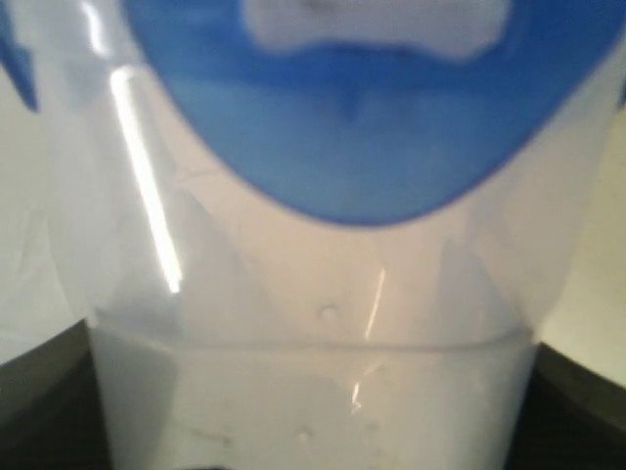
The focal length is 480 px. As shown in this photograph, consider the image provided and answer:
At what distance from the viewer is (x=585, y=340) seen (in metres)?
0.195

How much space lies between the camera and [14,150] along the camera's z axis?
1.536 ft

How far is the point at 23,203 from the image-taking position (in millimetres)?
456

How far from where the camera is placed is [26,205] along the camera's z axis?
0.456 m

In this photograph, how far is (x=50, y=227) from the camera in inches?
17.85
